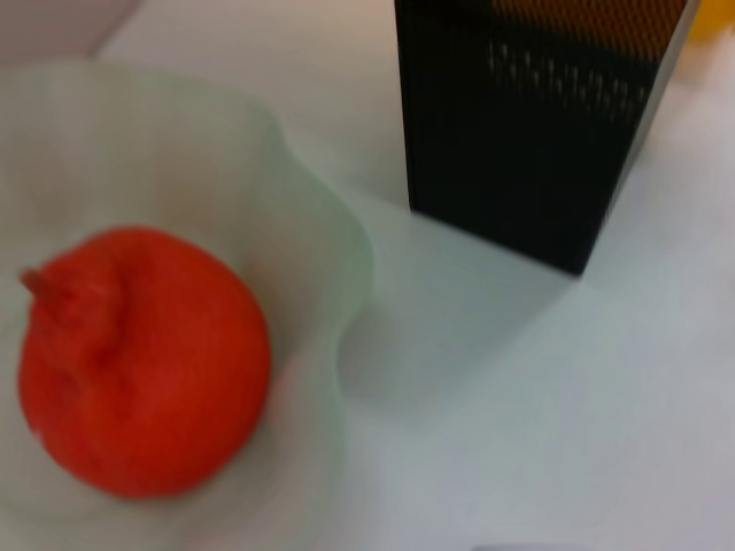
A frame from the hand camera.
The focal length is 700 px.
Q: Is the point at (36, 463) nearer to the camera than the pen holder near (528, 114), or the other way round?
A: The pen holder near (528, 114) is closer to the camera.
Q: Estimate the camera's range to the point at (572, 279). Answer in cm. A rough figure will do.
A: Looks like 26cm.
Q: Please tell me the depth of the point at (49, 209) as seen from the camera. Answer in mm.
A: 275mm.
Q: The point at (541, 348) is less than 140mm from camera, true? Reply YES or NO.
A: NO
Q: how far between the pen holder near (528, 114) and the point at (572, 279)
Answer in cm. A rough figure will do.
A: Looks like 8cm.
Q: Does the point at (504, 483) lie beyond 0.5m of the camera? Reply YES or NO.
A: NO
